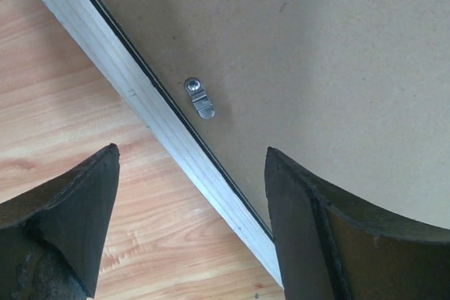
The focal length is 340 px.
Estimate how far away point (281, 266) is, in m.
0.12
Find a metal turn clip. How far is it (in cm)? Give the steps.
Pixel: (200, 97)
Opposite edges: (188, 78), (210, 118)
Apparent size = √((210 − 188)² + (118 − 78)²) = 46 px
Physical size ≈ 2.3 cm
Depth = focal length × physical size ÷ apparent size = 340 × 2.3 ÷ 46 = 17.0 cm
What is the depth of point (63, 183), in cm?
9.9
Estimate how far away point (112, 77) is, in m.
0.14
